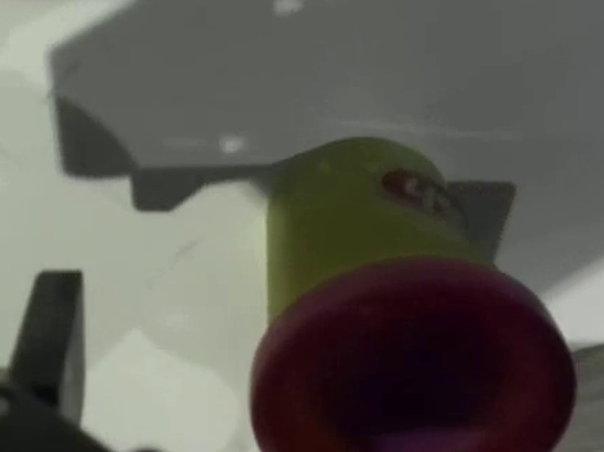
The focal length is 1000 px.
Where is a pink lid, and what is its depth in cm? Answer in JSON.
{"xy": [414, 370], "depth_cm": 16.1}
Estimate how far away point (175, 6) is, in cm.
18.3
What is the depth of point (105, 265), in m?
0.21
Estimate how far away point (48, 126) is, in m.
0.20
